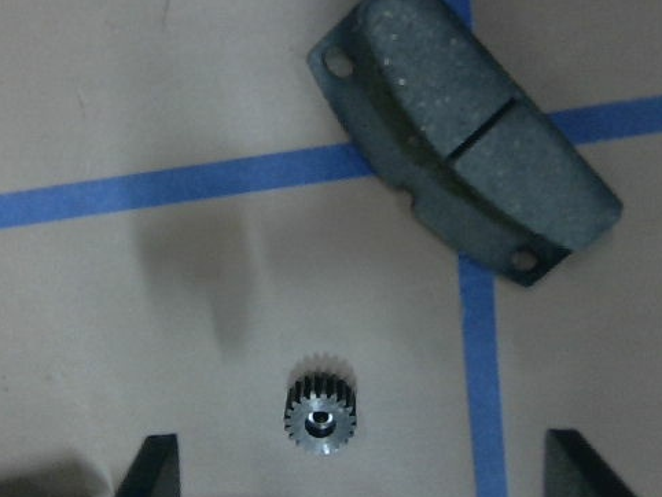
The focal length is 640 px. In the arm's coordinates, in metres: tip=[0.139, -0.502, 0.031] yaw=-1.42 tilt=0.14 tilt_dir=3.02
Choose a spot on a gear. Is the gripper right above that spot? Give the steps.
Gear: at (322, 402)
Spot straight below the gripper: (354, 384)
Offset right in the picture ≈ -0.009 m
Offset up in the picture ≈ -0.003 m
Picture right, in the arm's axes = (cos(yaw), sin(yaw)) = (cos(-1.42), sin(-1.42)) = (0.150, -0.989)
Picture up, in the arm's axes = (-sin(yaw), cos(yaw)) = (0.989, 0.150)
Move = offset right × picture right + offset up × picture up = -0.009 × (0.150, -0.989) + (-0.003) × (0.989, 0.150) = (-0.004, 0.008) m
Goal = tip + move = (0.139, -0.502) + (-0.004, 0.008) = (0.135, -0.494) m
Distance to move = √((-0.004)² + 0.008²) = 0.009 m
Lined up (within 0.02 m)? 0.009 < 0.02, so yes
